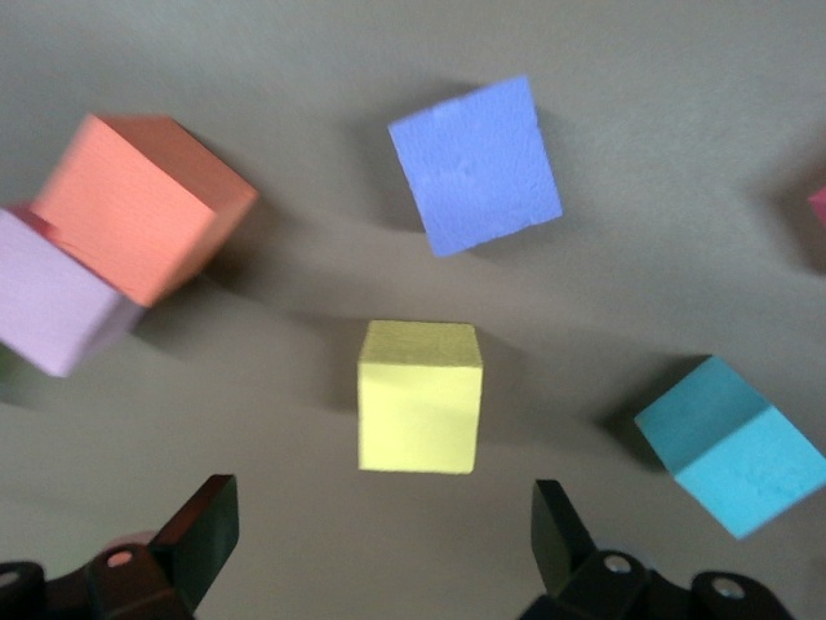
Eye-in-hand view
- Determine whether the purple block seen at (54, 295) is within 30 cm of the end-effector fingertips. Write 1 for yes and 0 for no.
- 1
- Where does the yellow block seen at (418, 395) sit laterally compared with the fingertips (centimeters)?
- 1.1 cm to the right
- Tool tip moves 2 cm along its heading. Still short of the orange block seen at (142, 208) afterwards? Write 1 for yes and 0 for no.
- 1
- how far is the cyan block seen at (729, 446) in front of gripper along the direction its pointing
Report lengths in centimeters.
- 8.9 cm
- Operator question: is the cyan block seen at (729, 446) on the right of the gripper? Write 1 for yes and 0 for no.
- 1
